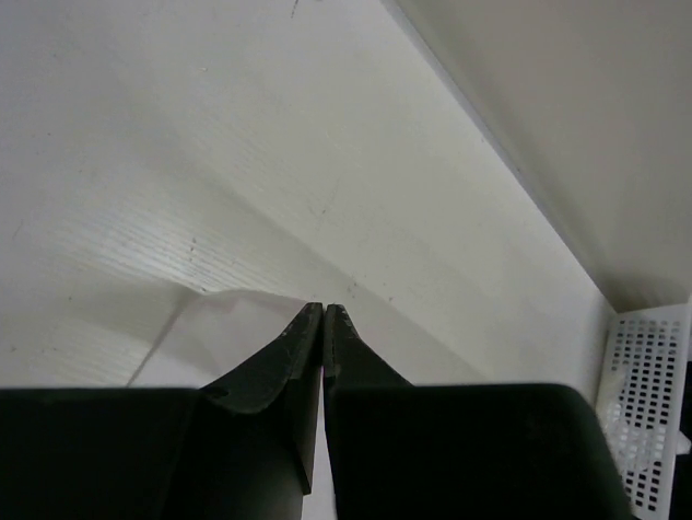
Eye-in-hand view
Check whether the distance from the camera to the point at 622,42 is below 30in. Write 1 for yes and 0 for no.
1
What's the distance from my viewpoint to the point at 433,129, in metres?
0.372m.
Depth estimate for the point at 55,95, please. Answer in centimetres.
19.0cm.
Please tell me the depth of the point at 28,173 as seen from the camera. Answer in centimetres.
18.3cm.
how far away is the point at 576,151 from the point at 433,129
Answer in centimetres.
18.9cm.
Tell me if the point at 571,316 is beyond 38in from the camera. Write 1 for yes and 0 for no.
0
